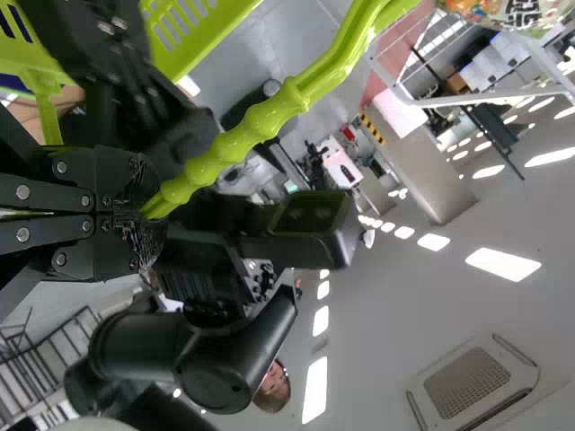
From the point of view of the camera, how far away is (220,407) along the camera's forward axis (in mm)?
302

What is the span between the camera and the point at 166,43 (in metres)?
0.41

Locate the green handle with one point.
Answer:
[256,121]

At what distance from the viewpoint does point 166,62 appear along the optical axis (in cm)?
40.9
